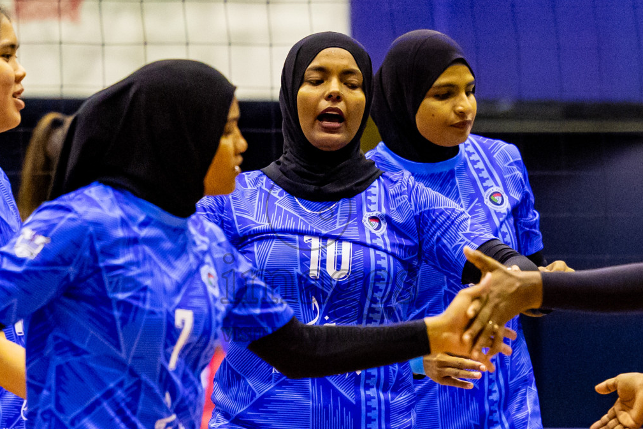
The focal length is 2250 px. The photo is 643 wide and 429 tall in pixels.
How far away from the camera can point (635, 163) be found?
11483 millimetres

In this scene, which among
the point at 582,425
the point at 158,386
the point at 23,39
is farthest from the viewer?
the point at 23,39

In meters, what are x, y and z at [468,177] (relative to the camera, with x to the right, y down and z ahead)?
(0.45, -0.11, 6.86)

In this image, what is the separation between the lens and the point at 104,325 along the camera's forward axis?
4.18 metres

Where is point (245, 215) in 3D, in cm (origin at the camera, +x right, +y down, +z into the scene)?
(-20, 0, 587)

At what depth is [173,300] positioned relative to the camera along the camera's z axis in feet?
14.2

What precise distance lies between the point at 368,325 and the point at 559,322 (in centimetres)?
606

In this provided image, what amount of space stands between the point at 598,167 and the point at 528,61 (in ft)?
3.38

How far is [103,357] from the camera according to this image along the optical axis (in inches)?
164

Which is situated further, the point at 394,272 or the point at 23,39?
the point at 23,39

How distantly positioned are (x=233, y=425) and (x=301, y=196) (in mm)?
650

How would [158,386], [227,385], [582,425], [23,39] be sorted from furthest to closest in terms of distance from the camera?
1. [23,39]
2. [582,425]
3. [227,385]
4. [158,386]

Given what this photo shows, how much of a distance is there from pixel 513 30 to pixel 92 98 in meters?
8.06

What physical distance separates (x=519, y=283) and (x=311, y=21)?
833 centimetres

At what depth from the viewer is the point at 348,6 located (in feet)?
43.1

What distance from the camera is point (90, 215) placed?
4156 millimetres

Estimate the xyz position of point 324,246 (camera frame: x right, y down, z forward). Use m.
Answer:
(0.01, 0.08, 5.76)

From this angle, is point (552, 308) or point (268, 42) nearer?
point (552, 308)

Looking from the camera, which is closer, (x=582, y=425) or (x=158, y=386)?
(x=158, y=386)

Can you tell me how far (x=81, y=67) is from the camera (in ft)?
46.5

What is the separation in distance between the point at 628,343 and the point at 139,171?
7.07 metres

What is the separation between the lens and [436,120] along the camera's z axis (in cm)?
682

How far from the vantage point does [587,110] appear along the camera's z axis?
11814mm
